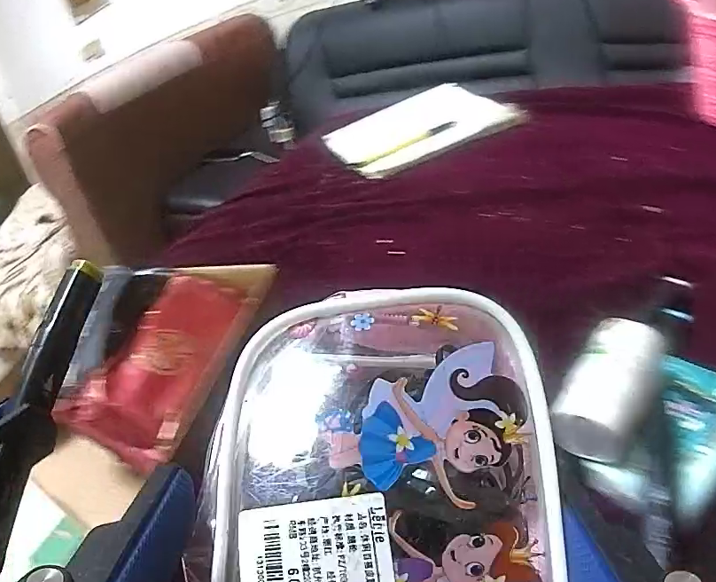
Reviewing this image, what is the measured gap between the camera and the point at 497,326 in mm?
117

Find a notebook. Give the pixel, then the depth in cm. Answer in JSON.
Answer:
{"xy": [426, 125], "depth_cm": 61.9}

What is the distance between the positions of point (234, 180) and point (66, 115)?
0.499 m

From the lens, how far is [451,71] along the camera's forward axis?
141.2 cm

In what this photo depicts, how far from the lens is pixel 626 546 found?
0.078 metres

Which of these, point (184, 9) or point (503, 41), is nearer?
point (503, 41)

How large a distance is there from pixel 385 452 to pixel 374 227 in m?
0.376

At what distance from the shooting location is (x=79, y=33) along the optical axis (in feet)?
7.170

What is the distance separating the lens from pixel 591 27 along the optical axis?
120.6cm

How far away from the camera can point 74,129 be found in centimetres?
119.9

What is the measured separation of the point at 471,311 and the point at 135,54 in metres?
2.536

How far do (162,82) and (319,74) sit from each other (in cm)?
48.2

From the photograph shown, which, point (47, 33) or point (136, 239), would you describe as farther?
point (47, 33)

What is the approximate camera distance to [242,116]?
1722 mm

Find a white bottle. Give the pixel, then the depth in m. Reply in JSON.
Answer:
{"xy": [611, 387], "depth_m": 0.204}

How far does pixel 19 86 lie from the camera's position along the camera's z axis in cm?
256.9

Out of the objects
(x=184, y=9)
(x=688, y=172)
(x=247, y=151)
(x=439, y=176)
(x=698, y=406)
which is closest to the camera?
(x=698, y=406)

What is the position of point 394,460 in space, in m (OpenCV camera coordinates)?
(0.007, 0.033, 0.102)

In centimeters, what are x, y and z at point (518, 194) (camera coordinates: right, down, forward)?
(13.5, -8.2, 44.2)

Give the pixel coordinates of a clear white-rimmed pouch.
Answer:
(394, 511)

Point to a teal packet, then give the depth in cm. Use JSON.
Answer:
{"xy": [713, 433], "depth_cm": 19.4}
